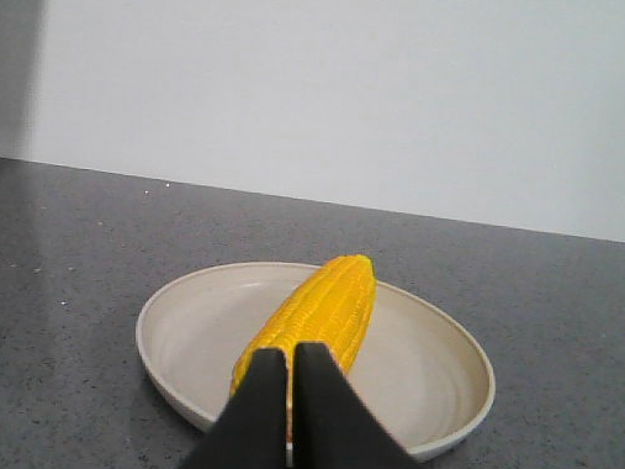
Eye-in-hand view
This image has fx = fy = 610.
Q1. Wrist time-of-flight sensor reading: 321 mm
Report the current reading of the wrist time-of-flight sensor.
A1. 321 mm

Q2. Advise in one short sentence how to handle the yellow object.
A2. Grip it gently across its narrow middle and lift it straight up, clear of the rim.

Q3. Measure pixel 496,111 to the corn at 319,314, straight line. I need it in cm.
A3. ~42.4 centimeters

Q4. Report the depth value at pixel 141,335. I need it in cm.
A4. ~31.3 centimeters

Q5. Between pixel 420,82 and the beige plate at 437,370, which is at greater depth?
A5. pixel 420,82

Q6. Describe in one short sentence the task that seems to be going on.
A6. The gripper seems to be picking up or placing a yellow corn cob in a shallow beige dish.

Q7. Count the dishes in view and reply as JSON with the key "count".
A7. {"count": 1}

